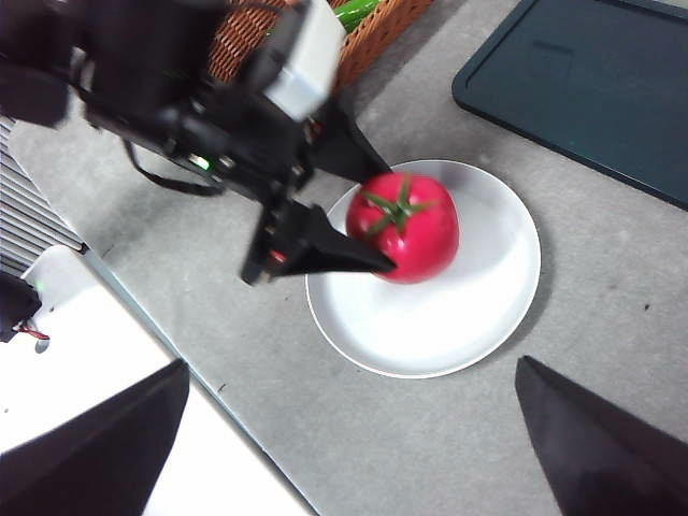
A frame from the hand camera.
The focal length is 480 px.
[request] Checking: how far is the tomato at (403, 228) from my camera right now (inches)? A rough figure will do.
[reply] 12
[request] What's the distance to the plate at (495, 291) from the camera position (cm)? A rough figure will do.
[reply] 36
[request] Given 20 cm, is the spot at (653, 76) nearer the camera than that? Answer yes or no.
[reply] no
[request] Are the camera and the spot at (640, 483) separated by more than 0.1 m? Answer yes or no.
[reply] no
